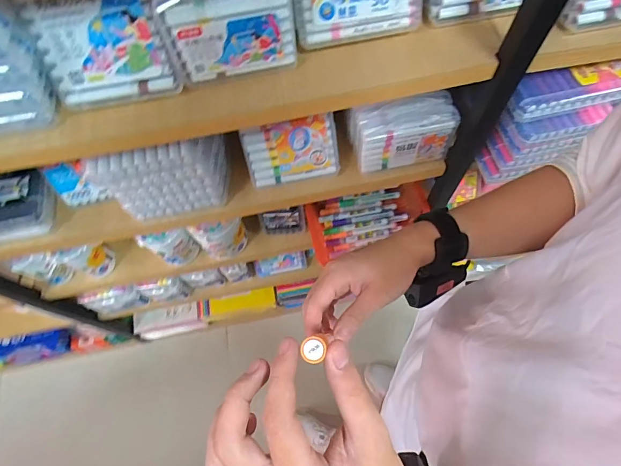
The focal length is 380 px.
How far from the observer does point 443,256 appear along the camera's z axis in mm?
376

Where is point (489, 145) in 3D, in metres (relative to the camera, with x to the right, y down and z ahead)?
(0.299, -0.145, 0.637)

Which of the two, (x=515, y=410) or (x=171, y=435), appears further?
(x=171, y=435)

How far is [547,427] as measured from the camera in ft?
0.723

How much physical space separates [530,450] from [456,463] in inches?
3.20

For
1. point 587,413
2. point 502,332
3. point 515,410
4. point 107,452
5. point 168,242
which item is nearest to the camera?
point 587,413

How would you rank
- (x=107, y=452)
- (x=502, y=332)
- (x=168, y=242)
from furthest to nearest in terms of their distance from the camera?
1. (x=107, y=452)
2. (x=168, y=242)
3. (x=502, y=332)

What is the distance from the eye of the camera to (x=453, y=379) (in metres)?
0.335

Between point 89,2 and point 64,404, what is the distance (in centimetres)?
136.7

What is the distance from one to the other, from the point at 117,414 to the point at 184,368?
269 millimetres

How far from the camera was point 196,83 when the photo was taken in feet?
1.528

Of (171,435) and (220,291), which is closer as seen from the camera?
(220,291)

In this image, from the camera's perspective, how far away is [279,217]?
83.2cm

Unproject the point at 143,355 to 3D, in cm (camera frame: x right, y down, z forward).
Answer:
(-59.2, 43.3, 135.4)

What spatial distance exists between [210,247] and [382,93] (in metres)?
0.475

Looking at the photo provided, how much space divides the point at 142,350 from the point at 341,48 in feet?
4.145

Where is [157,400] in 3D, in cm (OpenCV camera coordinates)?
(-53.1, 58.3, 132.7)

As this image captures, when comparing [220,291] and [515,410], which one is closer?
[515,410]

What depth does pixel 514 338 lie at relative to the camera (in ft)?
0.934

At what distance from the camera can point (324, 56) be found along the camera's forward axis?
1.577ft

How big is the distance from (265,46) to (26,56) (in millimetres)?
252

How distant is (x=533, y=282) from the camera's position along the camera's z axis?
0.993 feet

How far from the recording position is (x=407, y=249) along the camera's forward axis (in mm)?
360
